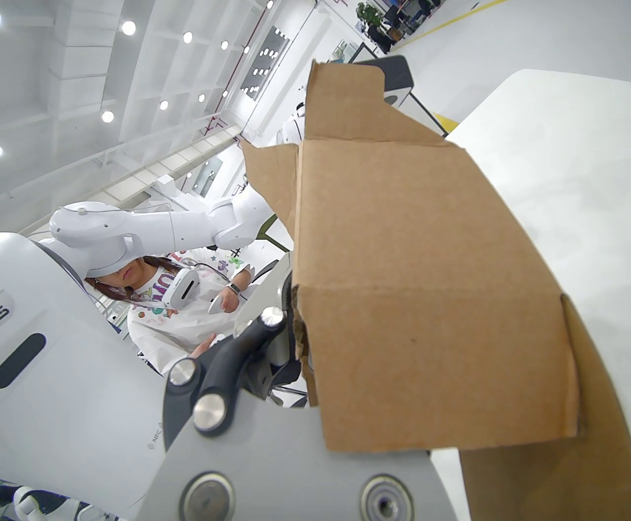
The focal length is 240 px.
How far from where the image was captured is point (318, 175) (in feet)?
0.326

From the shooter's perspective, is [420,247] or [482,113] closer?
[420,247]

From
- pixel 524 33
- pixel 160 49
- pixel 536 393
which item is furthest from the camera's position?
pixel 160 49

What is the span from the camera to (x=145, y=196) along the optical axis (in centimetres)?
524.4

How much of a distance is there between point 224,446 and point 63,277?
43.8 centimetres

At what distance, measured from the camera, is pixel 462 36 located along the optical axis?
1.827 meters

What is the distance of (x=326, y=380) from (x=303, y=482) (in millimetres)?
20

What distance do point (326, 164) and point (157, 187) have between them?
651.5 cm

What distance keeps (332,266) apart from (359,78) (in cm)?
11.0

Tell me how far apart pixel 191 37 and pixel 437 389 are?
635.8cm

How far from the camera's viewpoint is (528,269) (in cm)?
7.0

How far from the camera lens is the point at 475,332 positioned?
0.062 m

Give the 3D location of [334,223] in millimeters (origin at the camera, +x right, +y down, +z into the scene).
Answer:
(8, -9, 81)

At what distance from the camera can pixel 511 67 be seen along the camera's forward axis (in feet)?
3.787

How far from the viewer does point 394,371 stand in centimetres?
5.8

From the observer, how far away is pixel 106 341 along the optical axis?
1.140ft

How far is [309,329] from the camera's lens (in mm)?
62

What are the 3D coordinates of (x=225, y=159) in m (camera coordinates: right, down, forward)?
(-2.207, -2.335, 6.053)

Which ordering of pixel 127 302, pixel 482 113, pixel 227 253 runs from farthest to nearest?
pixel 227 253, pixel 127 302, pixel 482 113

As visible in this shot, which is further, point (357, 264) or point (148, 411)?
point (148, 411)

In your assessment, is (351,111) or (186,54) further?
(186,54)

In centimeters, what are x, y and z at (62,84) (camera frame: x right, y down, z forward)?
(-393.5, -262.5, 330.3)

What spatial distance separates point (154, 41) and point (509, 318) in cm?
593.1
